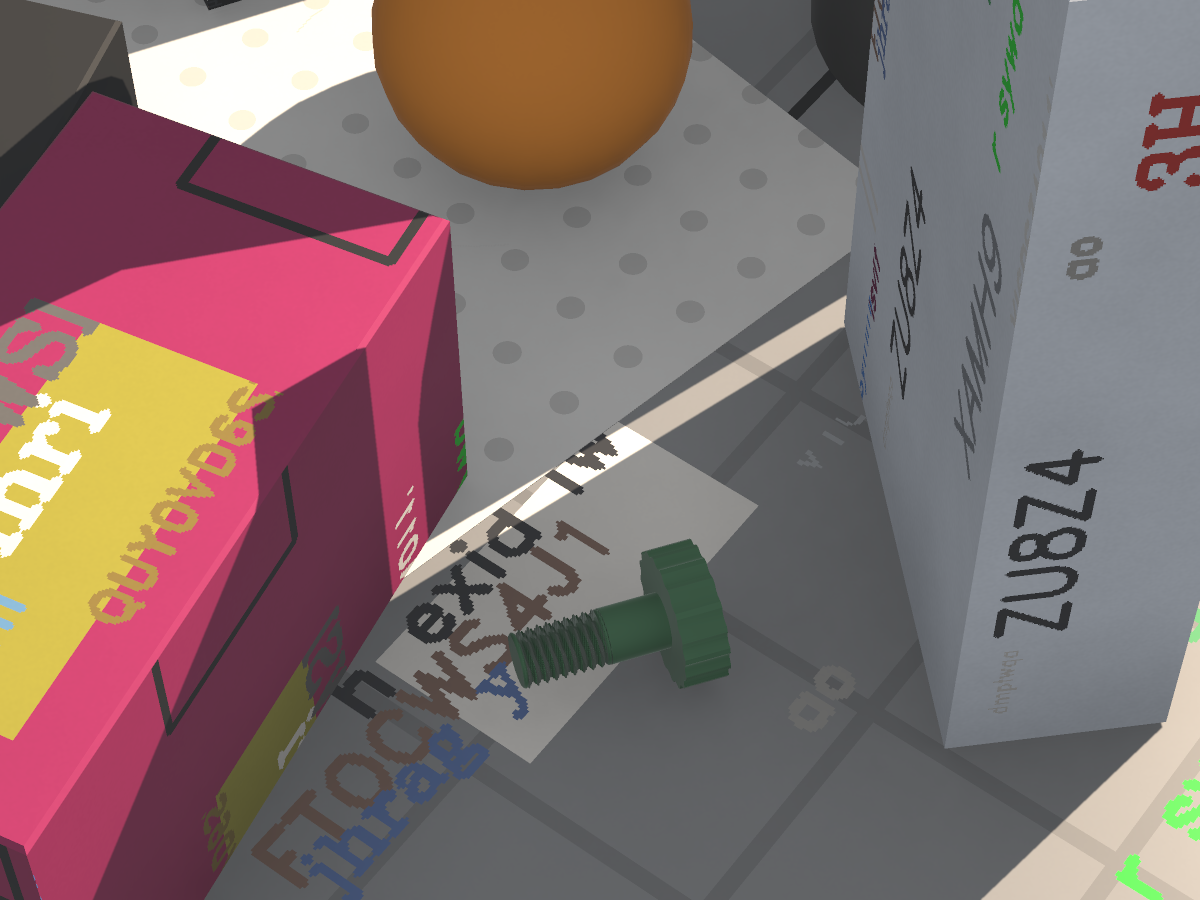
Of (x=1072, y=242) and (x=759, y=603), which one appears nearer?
(x=1072, y=242)

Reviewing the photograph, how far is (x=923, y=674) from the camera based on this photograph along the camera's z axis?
1.677 ft

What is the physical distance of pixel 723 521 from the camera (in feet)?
1.74

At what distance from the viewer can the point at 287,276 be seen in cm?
47.2

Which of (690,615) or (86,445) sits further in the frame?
(690,615)

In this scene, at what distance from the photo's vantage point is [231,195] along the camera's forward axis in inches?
18.99

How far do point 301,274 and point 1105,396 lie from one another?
12.8 centimetres

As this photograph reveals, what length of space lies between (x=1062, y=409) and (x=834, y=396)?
4.74 inches

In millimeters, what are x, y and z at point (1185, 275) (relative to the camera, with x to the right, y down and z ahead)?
(79, -24, 408)

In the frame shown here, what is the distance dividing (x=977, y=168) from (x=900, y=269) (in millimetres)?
69

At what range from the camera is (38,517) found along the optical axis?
1.460 feet

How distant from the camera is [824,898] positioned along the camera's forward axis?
19.13 inches

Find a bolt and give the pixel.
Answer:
(638, 626)

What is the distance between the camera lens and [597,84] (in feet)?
1.77

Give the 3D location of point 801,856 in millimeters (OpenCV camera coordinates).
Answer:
(33, 66, 491)

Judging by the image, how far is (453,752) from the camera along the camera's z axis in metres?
0.50

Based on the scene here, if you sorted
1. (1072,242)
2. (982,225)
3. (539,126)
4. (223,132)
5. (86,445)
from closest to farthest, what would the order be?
(1072,242) → (982,225) → (86,445) → (539,126) → (223,132)

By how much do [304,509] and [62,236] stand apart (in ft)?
0.20
